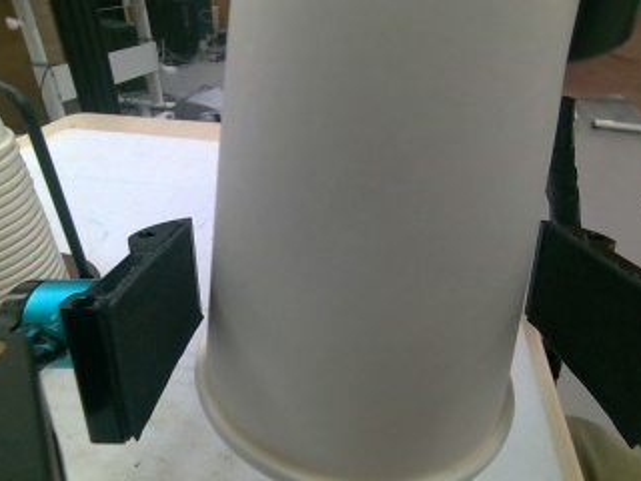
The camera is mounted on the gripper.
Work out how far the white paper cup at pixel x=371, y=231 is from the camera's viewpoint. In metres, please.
roughly 0.069 m
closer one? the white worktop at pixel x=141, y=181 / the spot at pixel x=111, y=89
the white worktop at pixel x=141, y=181
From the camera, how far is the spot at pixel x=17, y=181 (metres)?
roughly 0.218 m
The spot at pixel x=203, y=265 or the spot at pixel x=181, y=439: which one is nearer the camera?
the spot at pixel x=181, y=439
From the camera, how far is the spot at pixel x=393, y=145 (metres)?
roughly 0.065 m
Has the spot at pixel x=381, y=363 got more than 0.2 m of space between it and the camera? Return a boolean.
false
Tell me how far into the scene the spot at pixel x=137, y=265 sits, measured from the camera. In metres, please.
roughly 0.079 m
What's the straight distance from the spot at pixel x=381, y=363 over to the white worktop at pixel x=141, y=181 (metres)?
roughly 0.400 m
